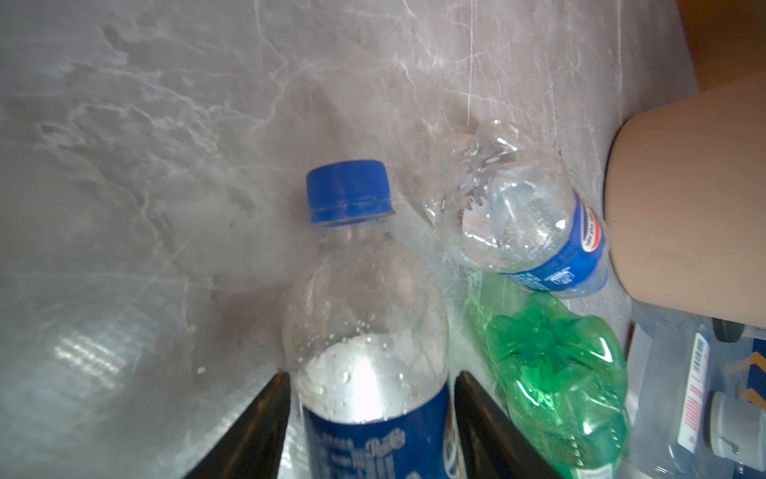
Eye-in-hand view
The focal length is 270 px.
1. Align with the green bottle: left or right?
right
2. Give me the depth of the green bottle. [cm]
12.4
